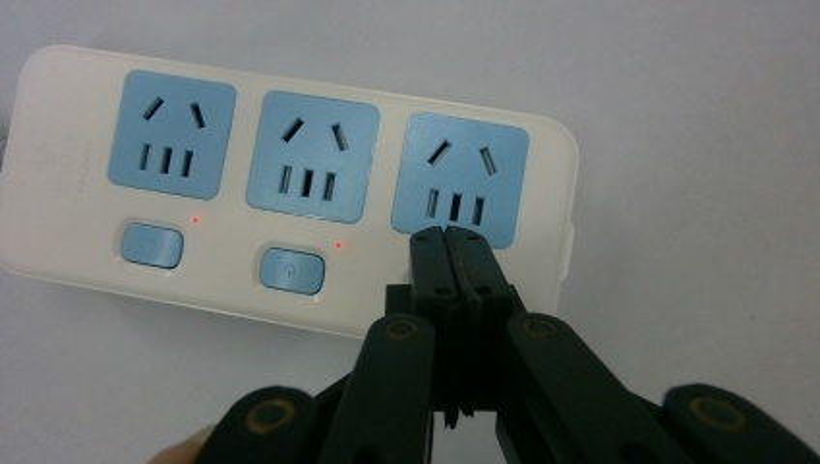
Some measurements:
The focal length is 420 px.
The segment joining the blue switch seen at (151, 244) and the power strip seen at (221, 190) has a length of 2.6 cm.
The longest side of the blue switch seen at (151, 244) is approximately 1.8 cm.
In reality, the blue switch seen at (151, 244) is 1.1 cm wide.
